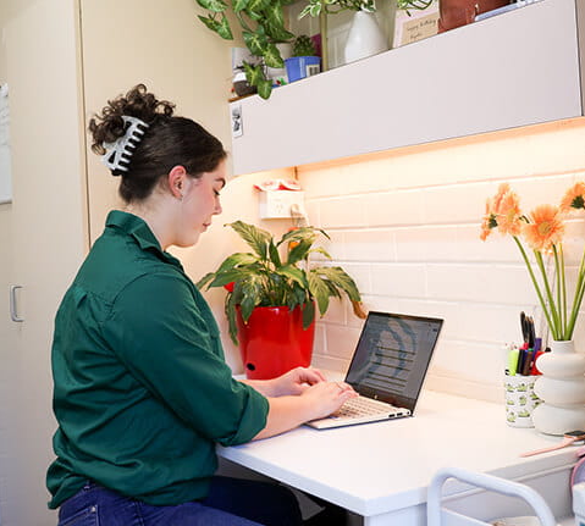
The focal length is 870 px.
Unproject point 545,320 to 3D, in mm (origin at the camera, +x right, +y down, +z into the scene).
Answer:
(569, 129, 1941)

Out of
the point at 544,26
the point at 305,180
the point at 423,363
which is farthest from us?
the point at 305,180

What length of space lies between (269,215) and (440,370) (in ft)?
2.51

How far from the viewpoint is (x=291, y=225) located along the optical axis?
2.77 metres

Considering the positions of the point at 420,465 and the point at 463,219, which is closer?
the point at 420,465

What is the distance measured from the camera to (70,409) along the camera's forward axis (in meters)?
1.76

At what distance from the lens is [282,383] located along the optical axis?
2095 mm

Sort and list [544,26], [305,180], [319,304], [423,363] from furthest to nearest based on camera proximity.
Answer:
[305,180], [319,304], [423,363], [544,26]

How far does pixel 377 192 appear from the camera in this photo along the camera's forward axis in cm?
245

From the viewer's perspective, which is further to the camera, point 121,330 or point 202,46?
point 202,46

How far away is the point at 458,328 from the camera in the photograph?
7.18 feet

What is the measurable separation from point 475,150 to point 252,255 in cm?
73

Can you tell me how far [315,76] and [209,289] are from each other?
736 mm

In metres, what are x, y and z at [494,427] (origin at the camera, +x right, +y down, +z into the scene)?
(0.43, 0.35, 1.83)

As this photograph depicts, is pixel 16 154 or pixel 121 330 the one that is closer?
pixel 121 330

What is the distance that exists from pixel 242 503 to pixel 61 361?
57 centimetres

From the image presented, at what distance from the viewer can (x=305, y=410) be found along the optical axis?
1.86 metres

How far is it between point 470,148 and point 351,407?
69cm

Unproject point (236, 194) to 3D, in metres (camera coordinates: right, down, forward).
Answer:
(-0.17, -0.21, 2.65)

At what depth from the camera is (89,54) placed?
8.03 ft

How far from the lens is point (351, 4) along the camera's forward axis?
7.19ft

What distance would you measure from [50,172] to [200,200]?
881 mm

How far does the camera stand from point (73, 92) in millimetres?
2451
